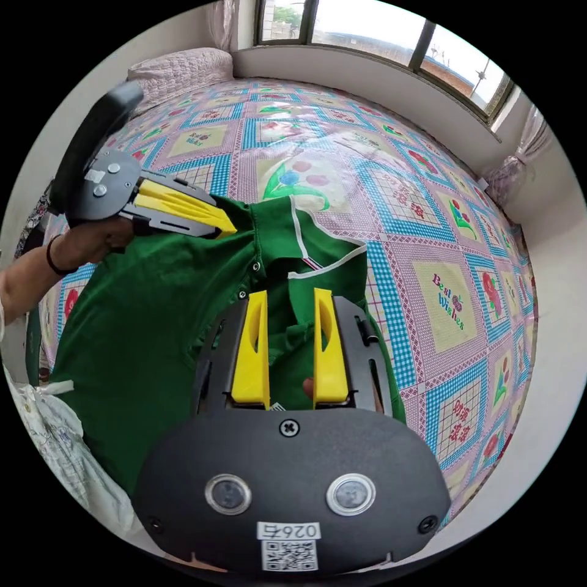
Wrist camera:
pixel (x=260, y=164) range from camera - 14.1 inches
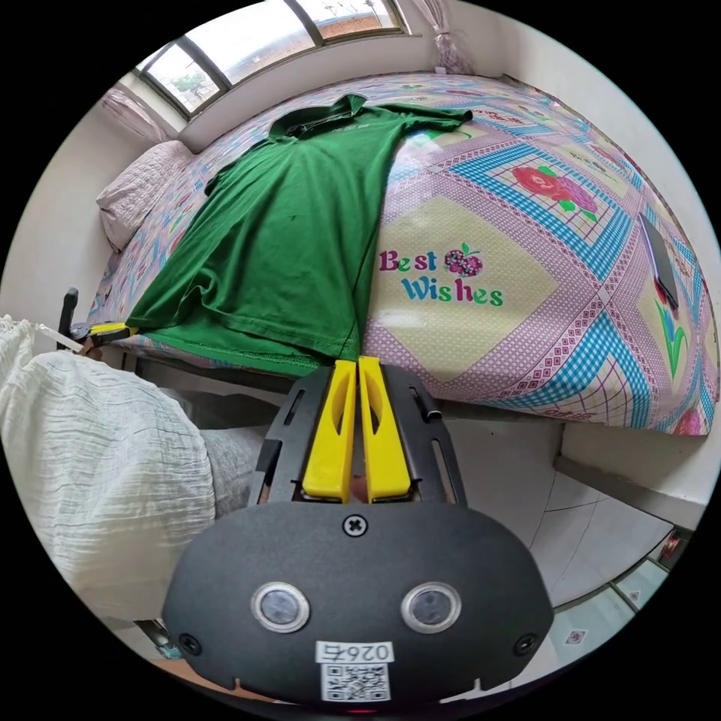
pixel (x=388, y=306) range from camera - 9.6 inches
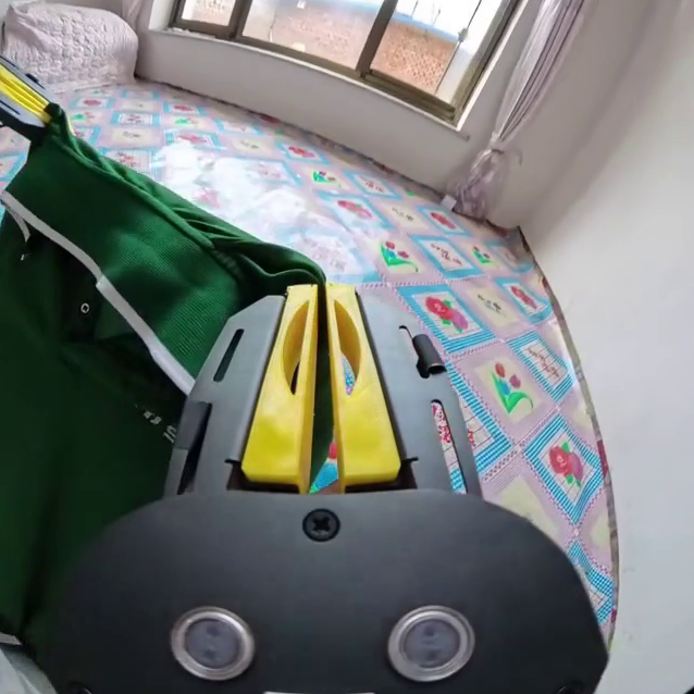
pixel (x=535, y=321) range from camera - 50.4 inches
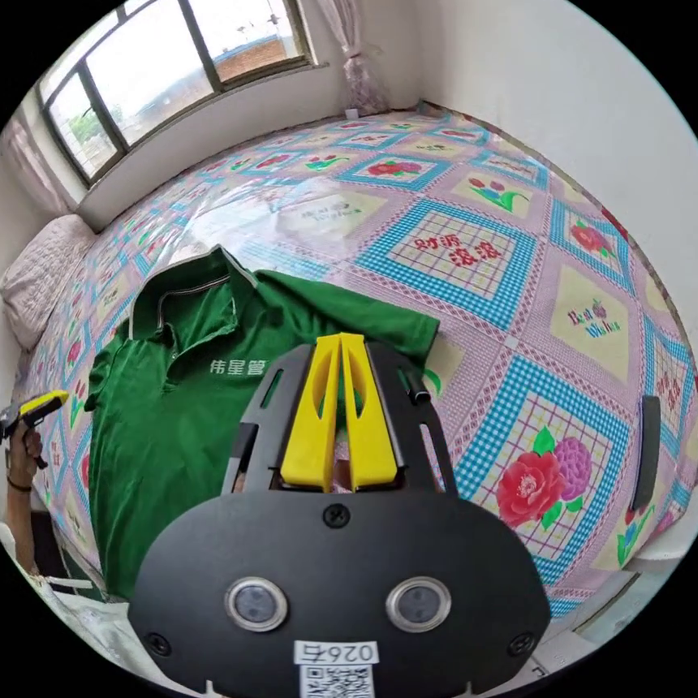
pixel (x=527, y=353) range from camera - 11.4 inches
